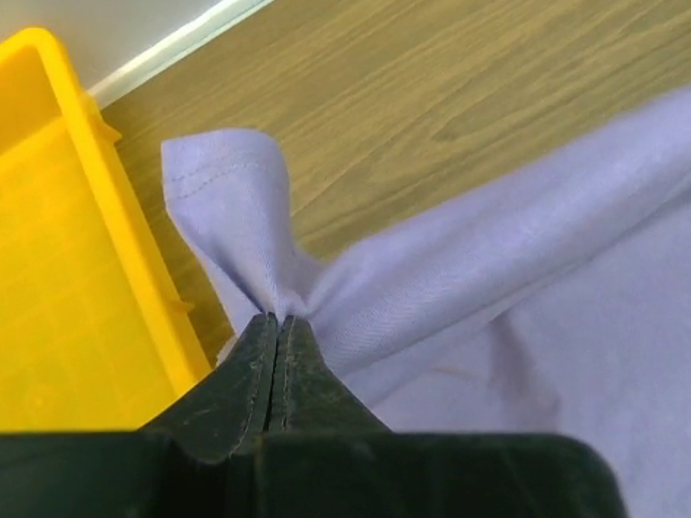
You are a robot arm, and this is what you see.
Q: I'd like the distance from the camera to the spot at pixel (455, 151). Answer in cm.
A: roughly 32.3cm
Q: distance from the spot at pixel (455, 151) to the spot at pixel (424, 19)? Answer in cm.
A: roughly 8.6cm
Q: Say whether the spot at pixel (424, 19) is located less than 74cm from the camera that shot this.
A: yes
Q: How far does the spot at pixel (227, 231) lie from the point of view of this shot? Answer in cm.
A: roughly 16.1cm
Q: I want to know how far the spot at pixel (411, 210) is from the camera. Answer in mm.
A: roughly 319mm
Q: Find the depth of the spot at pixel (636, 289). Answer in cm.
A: roughly 28.9cm
